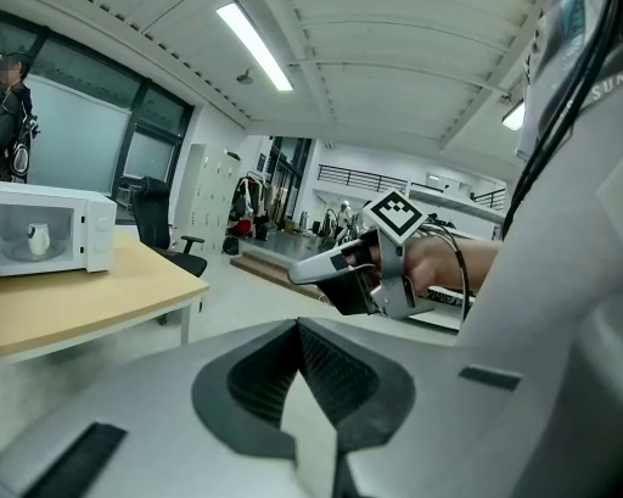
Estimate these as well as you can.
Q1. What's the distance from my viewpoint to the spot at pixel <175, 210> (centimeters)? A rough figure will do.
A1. 261 centimeters

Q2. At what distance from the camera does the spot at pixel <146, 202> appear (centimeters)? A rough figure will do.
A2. 121 centimeters

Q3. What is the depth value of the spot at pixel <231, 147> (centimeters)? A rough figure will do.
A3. 340 centimeters

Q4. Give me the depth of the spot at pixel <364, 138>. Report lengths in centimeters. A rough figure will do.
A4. 306 centimeters

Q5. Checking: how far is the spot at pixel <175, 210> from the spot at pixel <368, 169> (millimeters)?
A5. 4635 millimeters

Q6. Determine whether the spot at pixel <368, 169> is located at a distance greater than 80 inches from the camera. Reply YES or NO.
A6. YES

